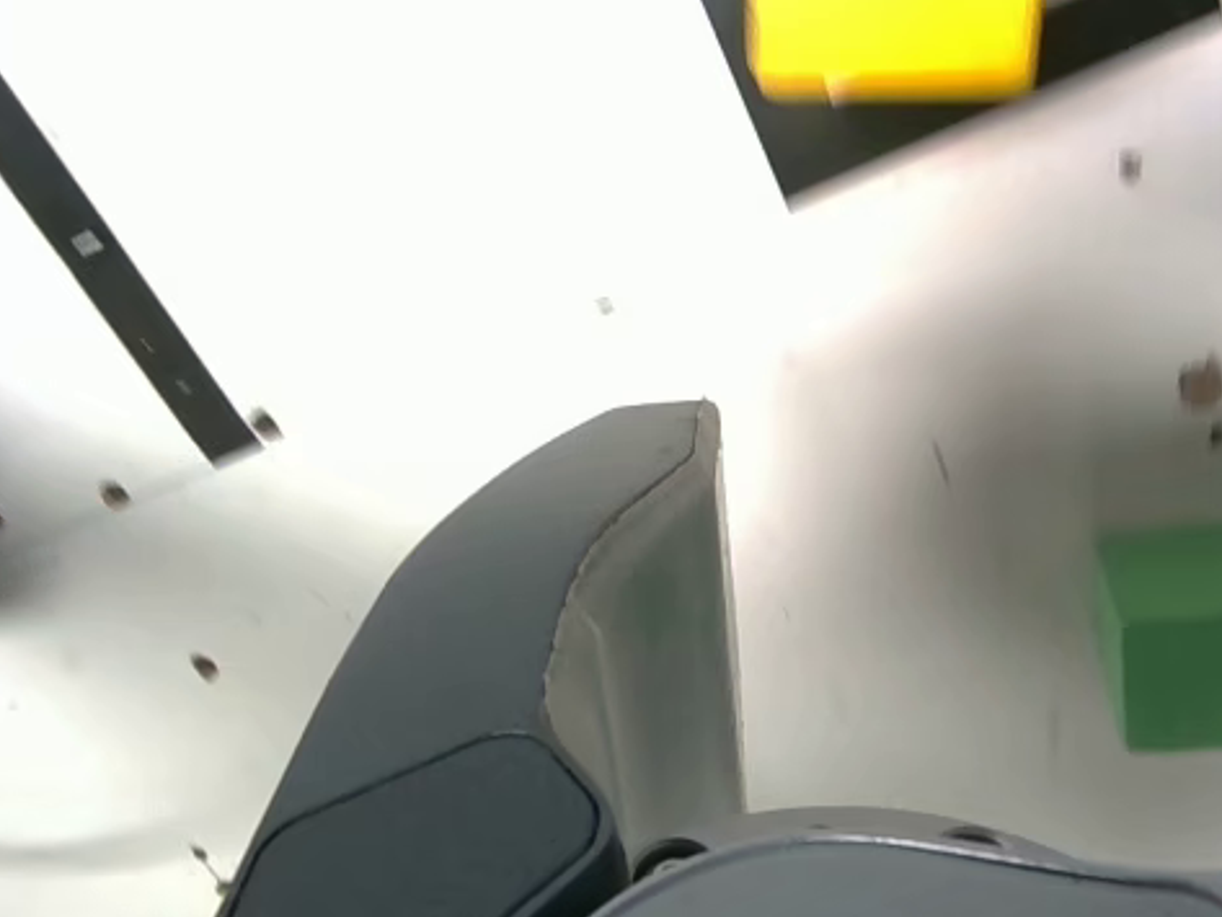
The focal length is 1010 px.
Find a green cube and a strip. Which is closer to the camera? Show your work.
Green cube: at (1197, 631), depth ≈ 23.0 cm
Strip: at (71, 207), depth ≈ 26.8 cm
Comparison: 23.0 < 26.8
Closer: green cube
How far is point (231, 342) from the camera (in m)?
0.28
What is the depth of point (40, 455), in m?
0.31
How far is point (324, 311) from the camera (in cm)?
27.1
